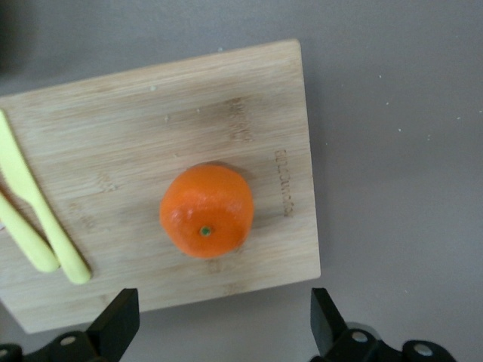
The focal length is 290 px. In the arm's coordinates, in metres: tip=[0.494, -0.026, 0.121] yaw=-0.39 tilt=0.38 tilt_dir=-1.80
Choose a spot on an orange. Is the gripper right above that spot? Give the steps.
Orange: at (207, 204)
Where the gripper would land: (224, 233)
Error right in the image ≈ -0.011 m
Error up in the image ≈ 0.025 m
Image right, in the arm's axes = (cos(yaw), sin(yaw)) = (cos(-0.39), sin(-0.39)) = (0.925, -0.380)
Image up, in the arm's axes = (-sin(yaw), cos(yaw)) = (0.380, 0.925)
Move = error right × image right + error up × image up = -0.011 × (0.925, -0.380) + 0.025 × (0.380, 0.925) = (-0.001, 0.027) m
Target = tip + move = (0.494, -0.026) + (-0.001, 0.027) = (0.493, 0.001) m
Length of the move = √((-0.001)² + 0.027²) = 0.027 m
Lined up (within 0.02 m)? 0.027 ≥ 0.02, so no
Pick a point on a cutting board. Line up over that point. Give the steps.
Cutting board: at (106, 141)
Where the gripper would land: (224, 233)
Error right in the image ≈ -0.092 m
Error up in the image ≈ 0.056 m
Image right, in the arm's axes = (cos(yaw), sin(yaw)) = (cos(-0.39), sin(-0.39)) = (0.925, -0.380)
Image up, in the arm's axes = (-sin(yaw), cos(yaw)) = (0.380, 0.925)
Move = error right × image right + error up × image up = -0.092 × (0.925, -0.380) + 0.056 × (0.380, 0.925) = (-0.064, 0.087) m
Target = tip + move = (0.494, -0.026) + (-0.064, 0.087) = (0.430, 0.061) m
Length of the move = √((-0.064)² + 0.087²) = 0.108 m
Already lined up (within 0.02 m)? 0.108 ≥ 0.02, so no
